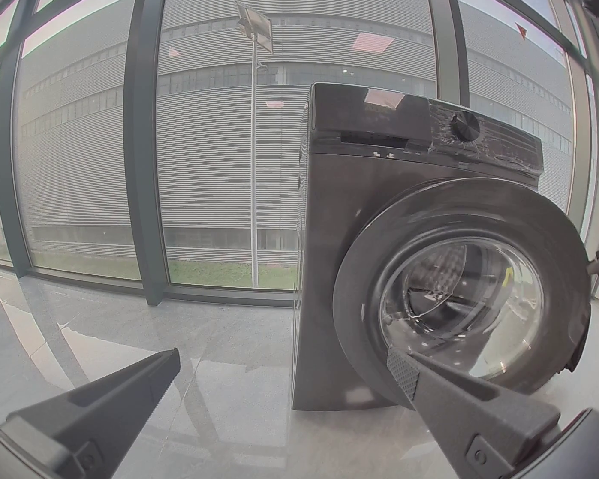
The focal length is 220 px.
Going straight from the surface at column 130, row 199 to the machine at column 398, row 255 covers 107.1 cm.
Of the surface at column 370, row 60 and the machine at column 398, row 255, the one nearer the lens is the machine at column 398, row 255.
Relative to the camera, the surface at column 187, row 85 sits at a depth of 83.8 cm.
From where the picture was taken, the surface at column 193, row 431 is about 46.5 cm away.
The vector from the surface at column 314, row 348 to the surface at column 193, row 431 has a length of 44.5 cm.
